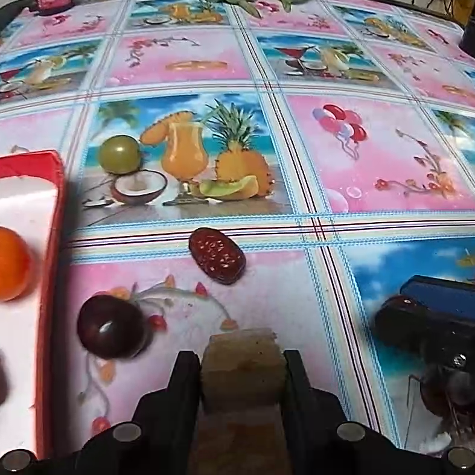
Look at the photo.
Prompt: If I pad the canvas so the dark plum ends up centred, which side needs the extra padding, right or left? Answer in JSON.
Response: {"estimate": "left"}

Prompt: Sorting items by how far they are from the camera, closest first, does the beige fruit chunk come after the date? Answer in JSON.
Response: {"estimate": "no"}

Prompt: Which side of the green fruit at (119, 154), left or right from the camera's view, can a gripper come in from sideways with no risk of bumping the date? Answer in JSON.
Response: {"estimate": "left"}

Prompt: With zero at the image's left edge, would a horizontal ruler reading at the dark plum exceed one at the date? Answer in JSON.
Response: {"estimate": "no"}

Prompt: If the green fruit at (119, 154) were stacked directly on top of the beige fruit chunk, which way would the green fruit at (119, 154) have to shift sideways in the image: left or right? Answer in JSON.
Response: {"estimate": "right"}

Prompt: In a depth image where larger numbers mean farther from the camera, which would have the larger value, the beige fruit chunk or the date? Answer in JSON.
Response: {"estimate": "the date"}

